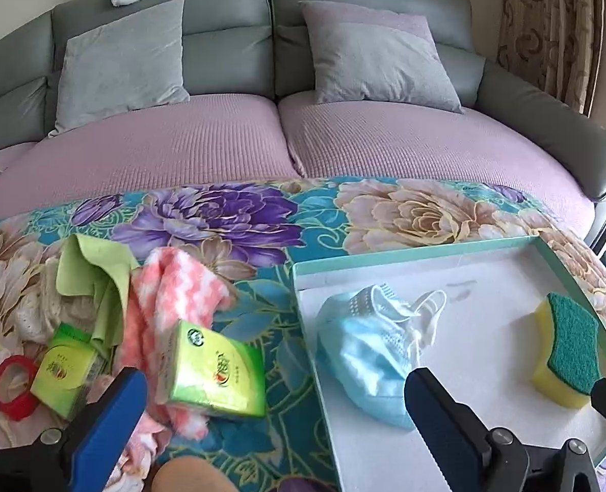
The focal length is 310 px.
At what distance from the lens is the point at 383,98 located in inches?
27.62

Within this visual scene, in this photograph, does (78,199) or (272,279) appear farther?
(78,199)

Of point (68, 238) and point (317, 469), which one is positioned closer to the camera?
point (317, 469)

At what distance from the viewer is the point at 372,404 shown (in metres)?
0.168

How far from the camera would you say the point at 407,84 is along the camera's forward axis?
0.689m

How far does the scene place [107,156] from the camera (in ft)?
1.511

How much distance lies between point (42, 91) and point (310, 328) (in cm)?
118.7

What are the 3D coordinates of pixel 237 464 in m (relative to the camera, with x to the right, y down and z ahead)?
(-0.037, 0.129, 0.150)

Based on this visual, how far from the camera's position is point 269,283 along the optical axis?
25.9 cm

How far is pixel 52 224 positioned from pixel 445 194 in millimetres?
523

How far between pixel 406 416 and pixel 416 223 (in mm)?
221

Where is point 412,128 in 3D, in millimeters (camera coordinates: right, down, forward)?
(223, -241, 577)

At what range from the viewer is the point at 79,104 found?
0.601 m

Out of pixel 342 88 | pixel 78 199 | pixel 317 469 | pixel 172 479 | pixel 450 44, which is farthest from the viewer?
pixel 450 44

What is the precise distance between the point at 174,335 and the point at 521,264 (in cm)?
34.4

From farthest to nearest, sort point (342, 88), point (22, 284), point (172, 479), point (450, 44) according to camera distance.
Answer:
point (450, 44)
point (342, 88)
point (22, 284)
point (172, 479)

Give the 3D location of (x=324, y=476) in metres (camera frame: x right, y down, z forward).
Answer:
(0.016, 0.135, 0.148)

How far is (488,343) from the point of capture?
21.6cm

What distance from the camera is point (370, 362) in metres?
0.176

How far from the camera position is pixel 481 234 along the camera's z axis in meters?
0.329

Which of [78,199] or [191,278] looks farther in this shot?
[78,199]

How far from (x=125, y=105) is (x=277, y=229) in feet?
2.051

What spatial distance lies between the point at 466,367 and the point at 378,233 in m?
0.160
